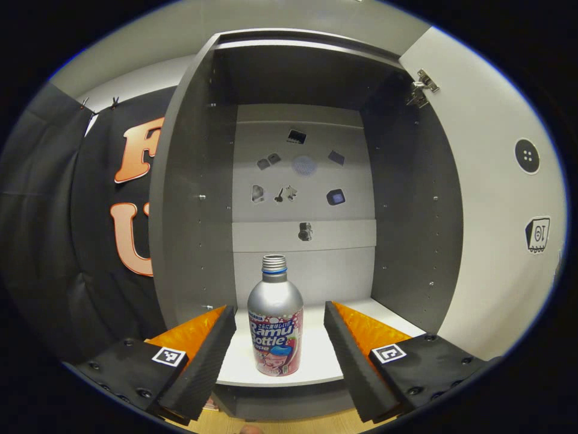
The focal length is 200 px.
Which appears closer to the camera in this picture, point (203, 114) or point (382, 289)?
point (203, 114)

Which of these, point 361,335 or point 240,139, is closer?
point 361,335

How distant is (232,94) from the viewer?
15.15 inches

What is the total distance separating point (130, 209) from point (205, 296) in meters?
0.608

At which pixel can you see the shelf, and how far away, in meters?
(326, 355), 0.224 meters

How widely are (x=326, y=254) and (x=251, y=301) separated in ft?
0.999

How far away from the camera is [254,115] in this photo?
464 millimetres

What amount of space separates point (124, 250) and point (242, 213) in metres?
0.573

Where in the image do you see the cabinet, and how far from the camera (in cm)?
[194,180], 21.5 cm

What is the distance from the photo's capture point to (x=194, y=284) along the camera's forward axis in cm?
19.7

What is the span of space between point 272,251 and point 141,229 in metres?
0.513

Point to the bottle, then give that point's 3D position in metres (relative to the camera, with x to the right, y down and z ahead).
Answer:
(276, 325), at (-0.012, 0.130, 0.173)

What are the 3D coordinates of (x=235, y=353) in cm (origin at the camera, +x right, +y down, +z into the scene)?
(-8.3, 25.3, 23.0)

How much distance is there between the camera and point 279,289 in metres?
0.190

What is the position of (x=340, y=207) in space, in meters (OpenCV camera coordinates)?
(0.130, -0.028, 0.472)

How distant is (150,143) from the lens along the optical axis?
0.579 metres

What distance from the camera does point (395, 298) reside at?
355 millimetres

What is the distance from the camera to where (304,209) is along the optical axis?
46.4cm

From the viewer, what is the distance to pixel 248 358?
0.718 ft
